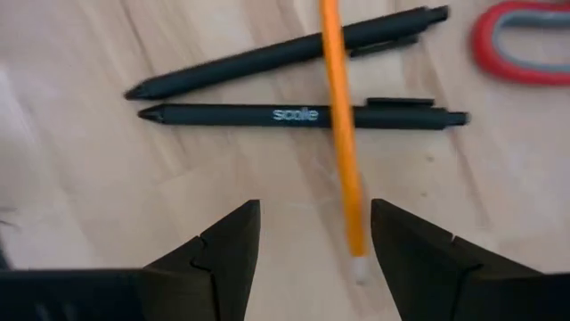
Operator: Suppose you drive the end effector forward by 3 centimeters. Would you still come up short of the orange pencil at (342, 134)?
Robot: no
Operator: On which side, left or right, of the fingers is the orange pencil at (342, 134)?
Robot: right
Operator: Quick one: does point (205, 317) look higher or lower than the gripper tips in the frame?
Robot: lower
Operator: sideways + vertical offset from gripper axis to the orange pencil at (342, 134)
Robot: right: 1.2 centimeters; up: 2.6 centimeters
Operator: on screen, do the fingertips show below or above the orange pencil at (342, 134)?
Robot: below
